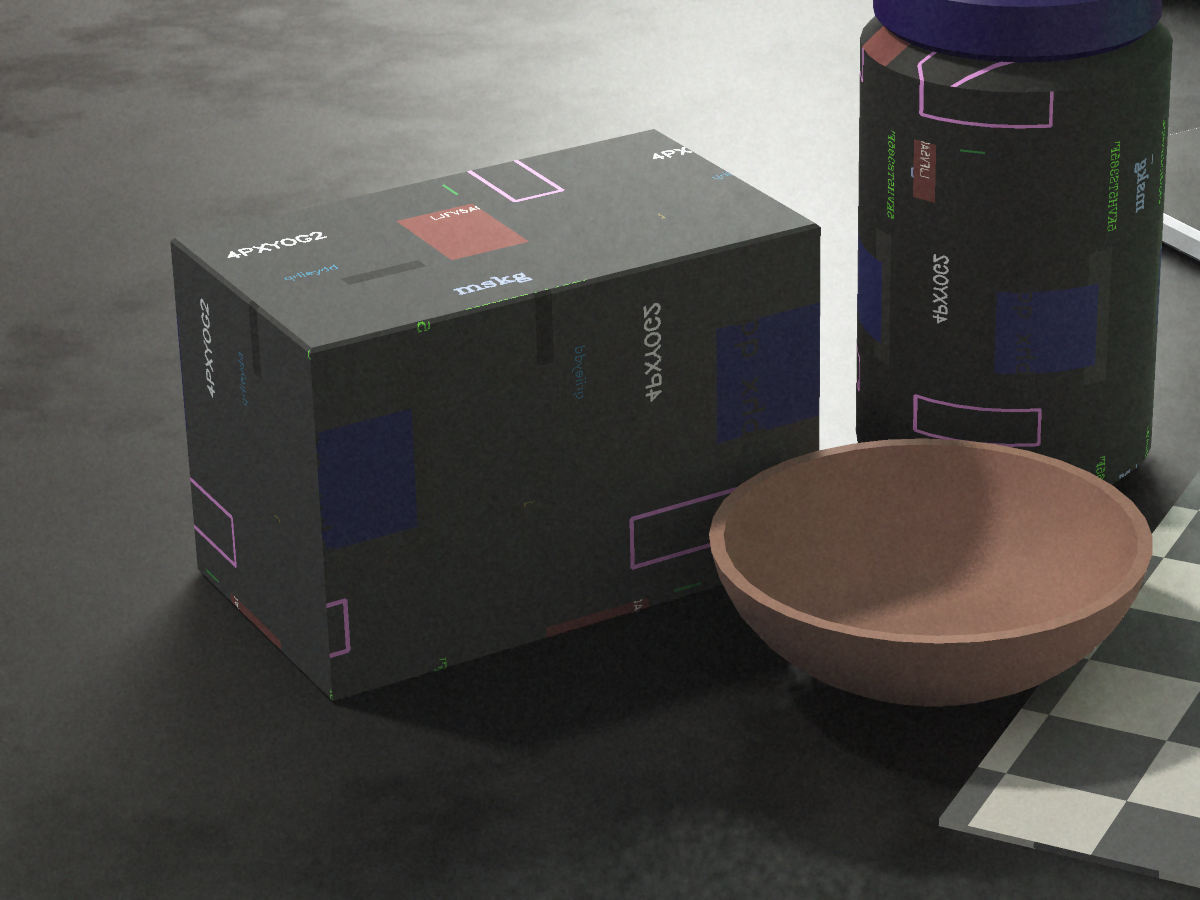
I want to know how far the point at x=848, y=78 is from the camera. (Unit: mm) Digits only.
1035

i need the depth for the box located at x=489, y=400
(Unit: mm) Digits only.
698

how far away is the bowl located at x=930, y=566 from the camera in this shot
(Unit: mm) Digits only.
739

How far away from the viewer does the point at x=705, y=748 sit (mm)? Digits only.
688

